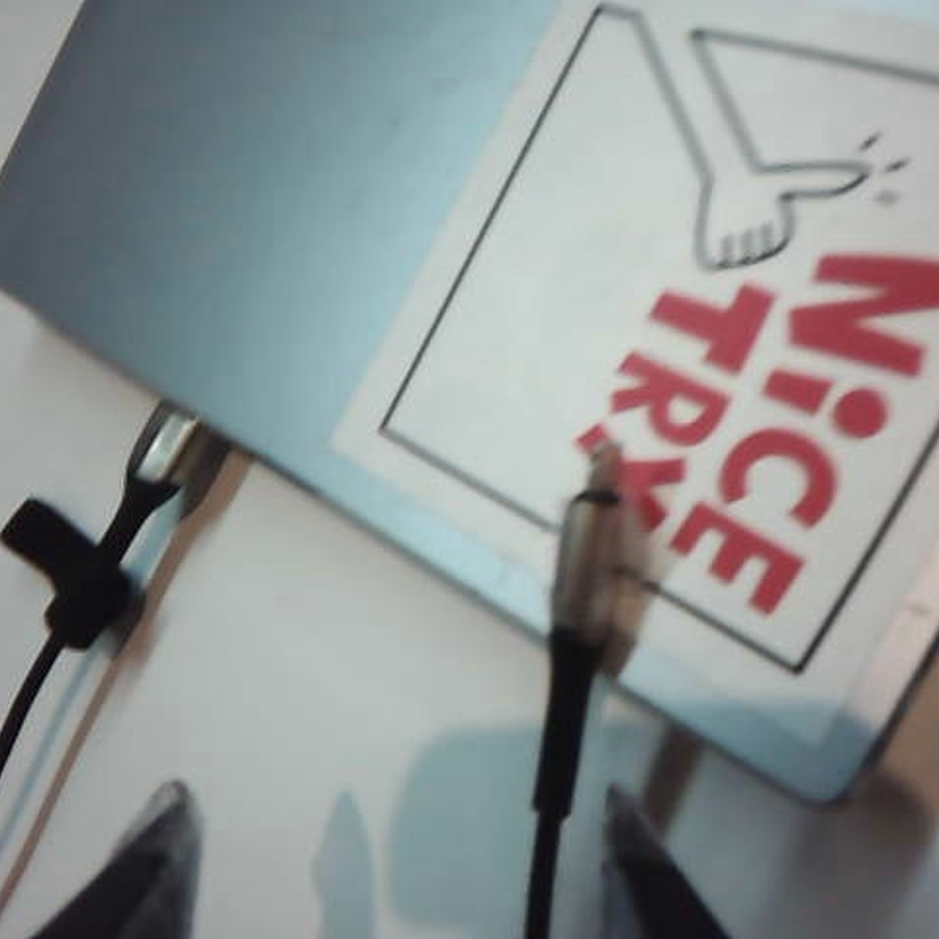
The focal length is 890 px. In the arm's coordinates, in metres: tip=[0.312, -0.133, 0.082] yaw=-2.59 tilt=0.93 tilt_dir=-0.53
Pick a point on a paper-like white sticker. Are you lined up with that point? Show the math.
Paper-like white sticker: pixel (756, 333)
Spot straight below the gripper: (541, 807)
Gap right in the picture ≈ 0.034 m
Gap up in the picture ≈ 0.063 m
Picture right, in the arm's axes = (cos(yaw), sin(yaw)) = (cos(-2.59), sin(-2.59)) = (-0.852, -0.524)
Picture up, in the arm's axes = (-sin(yaw), cos(yaw)) = (0.524, -0.852)
Move = gap right × picture right + gap up × picture up = 0.034 × (-0.852, -0.524) + 0.063 × (0.524, -0.852) = (0.004, -0.071) m
Goal = tip + move = (0.312, -0.133) + (0.004, -0.071) = (0.316, -0.204) m
Distance to move = √(0.004² + (-0.071)²) = 0.071 m
Lined up (within 0.02 m)? 0.071 ≥ 0.02, so no
